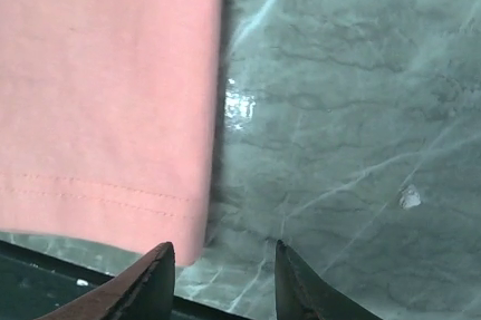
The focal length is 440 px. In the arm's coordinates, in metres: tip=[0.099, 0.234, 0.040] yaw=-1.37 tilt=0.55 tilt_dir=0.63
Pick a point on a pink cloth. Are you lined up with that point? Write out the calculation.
Pink cloth: at (45, 66)
Spot straight below the gripper: (244, 219)
Offset right in the picture ≈ -0.074 m
Offset up in the picture ≈ 0.059 m
Picture right, in the arm's axes = (cos(yaw), sin(yaw)) = (cos(-1.37), sin(-1.37)) = (0.199, -0.980)
Picture up, in the arm's axes = (-sin(yaw), cos(yaw)) = (0.980, 0.199)
Move = offset right × picture right + offset up × picture up = -0.074 × (0.199, -0.980) + 0.059 × (0.980, 0.199) = (0.043, 0.084) m
Goal = tip + move = (0.099, 0.234) + (0.043, 0.084) = (0.142, 0.318) m
Length of the move = √(0.043² + 0.084²) = 0.094 m
Lined up (within 0.02 m)? 0.094 ≥ 0.02, so no
